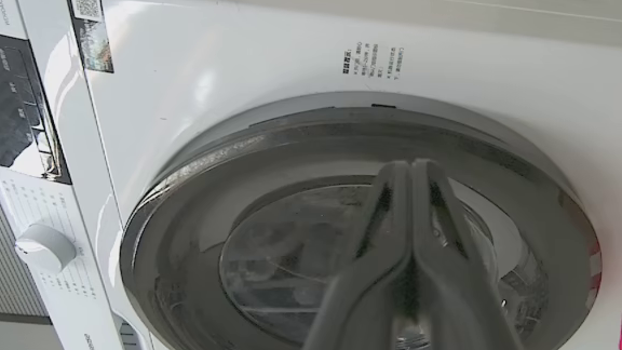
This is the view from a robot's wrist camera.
Under 20 cm from the camera, the spot at pixel (26, 49)?
No.
What is the depth value of the spot at pixel (377, 65)? Report lengths in centimetres.
42.7
need distance the spot at pixel (377, 65) to the spot at pixel (409, 51)
Report lengths in centimetres.
2.9
Depth to the spot at pixel (575, 57), please. Report lengths in centimetres.
40.2
Tell me the distance from the camera to the spot at pixel (454, 99). Report lengths in centimetres.
43.8
How far does the camera sit from the spot at pixel (409, 51)? Report lengths in centimetres.
41.6
Looking at this photo, is the spot at pixel (122, 28) or the spot at pixel (64, 293) farther from where the picture was taken?
spot at pixel (64, 293)
